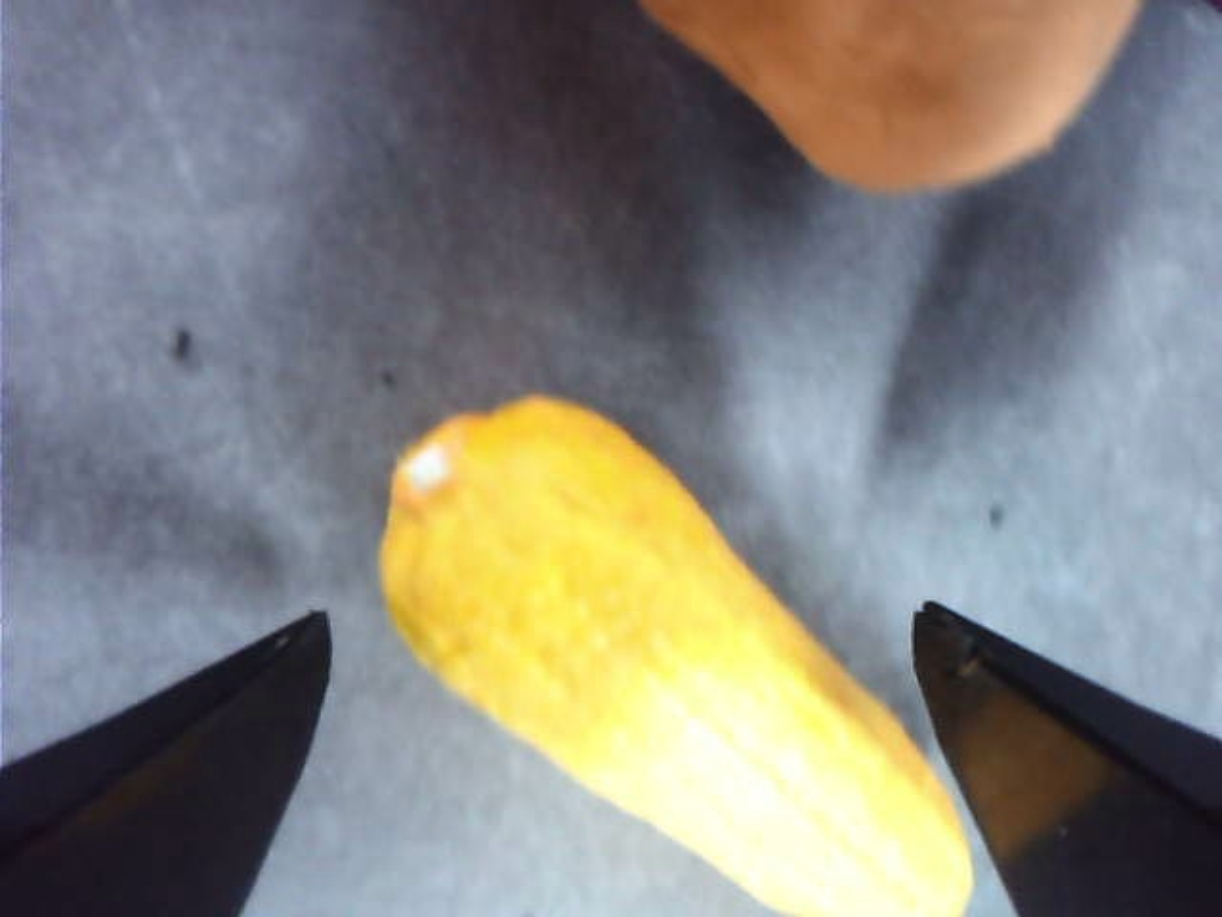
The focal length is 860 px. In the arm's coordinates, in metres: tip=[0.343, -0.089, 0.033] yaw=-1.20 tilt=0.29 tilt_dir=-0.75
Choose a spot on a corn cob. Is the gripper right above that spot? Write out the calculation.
Corn cob: pixel (650, 707)
Where the gripper would land: (625, 635)
Offset right in the image ≈ -0.001 m
Offset up in the image ≈ -0.003 m
Image right, in the arm's axes = (cos(yaw), sin(yaw)) = (cos(-1.20), sin(-1.20)) = (0.362, -0.932)
Image up, in the arm's axes = (-sin(yaw), cos(yaw)) = (0.932, 0.362)
Move = offset right · image right + offset up · image up = -0.001 · (0.362, -0.932) + (-0.003) · (0.932, 0.362) = (-0.003, 0.000) m
Target = tip + move = (0.343, -0.089) + (-0.003, 0.000) = (0.340, -0.089) m
Distance to move = √((-0.003)² + 0.000²) = 0.003 m
Lined up (within 0.02 m)? 0.003 < 0.02, so yes
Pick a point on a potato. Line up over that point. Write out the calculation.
Potato: pixel (898, 86)
Where the gripper would land: (625, 635)
Offset right in the image ≈ 0.025 m
Offset up in the image ≈ 0.074 m
Image right, in the arm's axes = (cos(yaw), sin(yaw)) = (cos(-1.20), sin(-1.20)) = (0.362, -0.932)
Image up, in the arm's axes = (-sin(yaw), cos(yaw)) = (0.932, 0.362)
Move = offset right · image right + offset up · image up = 0.025 · (0.362, -0.932) + 0.074 · (0.932, 0.362) = (0.078, 0.003) m
Target = tip + move = (0.343, -0.089) + (0.078, 0.003) = (0.421, -0.086) m
Distance to move = √(0.078² + 0.003²) = 0.078 m
Lined up already (within 0.02 m)? 0.078 ≥ 0.02, so no
